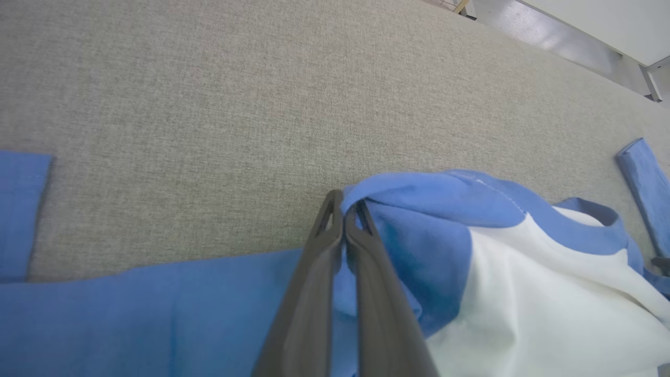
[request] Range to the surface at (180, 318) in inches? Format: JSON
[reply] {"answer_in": 4.3}
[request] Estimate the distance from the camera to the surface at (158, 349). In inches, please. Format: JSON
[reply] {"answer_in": 4.1}
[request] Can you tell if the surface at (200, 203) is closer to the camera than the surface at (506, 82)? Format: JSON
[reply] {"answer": true}
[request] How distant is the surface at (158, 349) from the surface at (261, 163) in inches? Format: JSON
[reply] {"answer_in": 3.7}
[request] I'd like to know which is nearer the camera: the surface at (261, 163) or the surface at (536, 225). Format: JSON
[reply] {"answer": "surface at (261, 163)"}
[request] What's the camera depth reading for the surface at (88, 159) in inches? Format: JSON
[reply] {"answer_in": 4.6}
